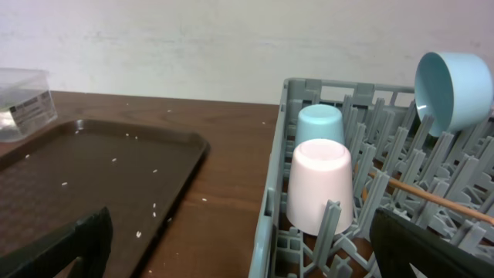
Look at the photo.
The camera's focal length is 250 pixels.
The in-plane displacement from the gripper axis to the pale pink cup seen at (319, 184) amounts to 7 centimeters to the right and 7 centimeters down.
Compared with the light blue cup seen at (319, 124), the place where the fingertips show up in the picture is lower.
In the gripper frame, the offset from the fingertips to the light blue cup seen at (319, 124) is 9 centimeters to the right, 4 centimeters down and 21 centimeters forward.
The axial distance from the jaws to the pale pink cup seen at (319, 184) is 13 centimeters.
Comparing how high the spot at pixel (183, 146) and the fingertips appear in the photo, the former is higher.
